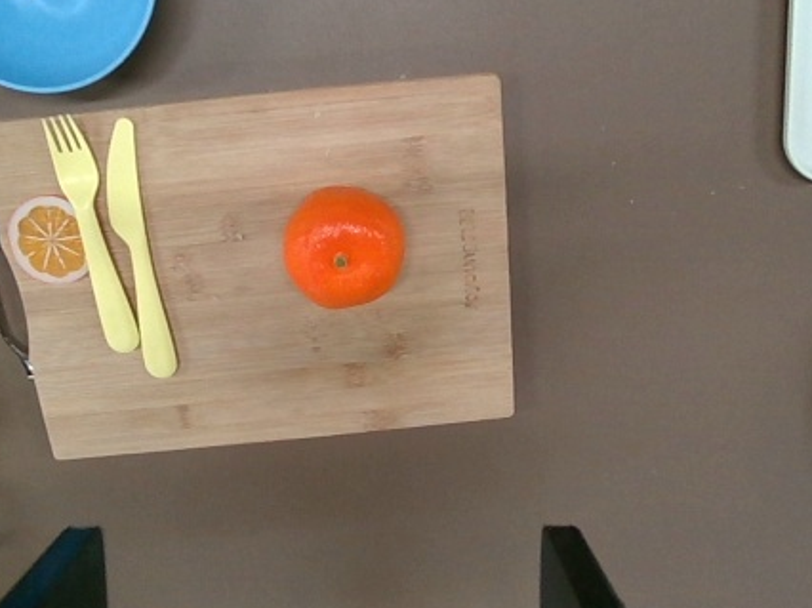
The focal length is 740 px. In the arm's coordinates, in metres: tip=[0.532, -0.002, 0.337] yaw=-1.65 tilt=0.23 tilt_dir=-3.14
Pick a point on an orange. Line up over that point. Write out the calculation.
Orange: at (342, 235)
Going straight down, the gripper lands at: (343, 225)
Error right in the picture ≈ -0.001 m
Error up in the picture ≈ -0.005 m
Picture right, in the arm's axes = (cos(yaw), sin(yaw)) = (cos(-1.65), sin(-1.65)) = (-0.079, -0.997)
Picture up, in the arm's axes = (-sin(yaw), cos(yaw)) = (0.997, -0.079)
Move = error right × picture right + error up × picture up = -0.001 × (-0.079, -0.997) + (-0.005) × (0.997, -0.079) = (-0.005, 0.001) m
New position = tip + move = (0.532, -0.002) + (-0.005, 0.001) = (0.527, -0.001) m
Distance to move = √((-0.005)² + 0.001²) = 0.005 m
Already lined up (within 0.02 m)? 0.005 < 0.02, so yes
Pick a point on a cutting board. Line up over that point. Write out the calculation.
Cutting board: at (275, 364)
Going straight down, the gripper lands at: (343, 225)
Error right in the picture ≈ -0.051 m
Error up in the picture ≈ -0.111 m
Picture right, in the arm's axes = (cos(yaw), sin(yaw)) = (cos(-1.65), sin(-1.65)) = (-0.079, -0.997)
Picture up, in the arm's axes = (-sin(yaw), cos(yaw)) = (0.997, -0.079)
Move = error right × picture right + error up × picture up = -0.051 × (-0.079, -0.997) + (-0.111) × (0.997, -0.079) = (-0.107, 0.060) m
New position = tip + move = (0.532, -0.002) + (-0.107, 0.060) = (0.425, 0.058) m
Distance to move = √((-0.107)² + 0.060²) = 0.123 m
Already lined up (within 0.02 m)? 0.123 ≥ 0.02, so no
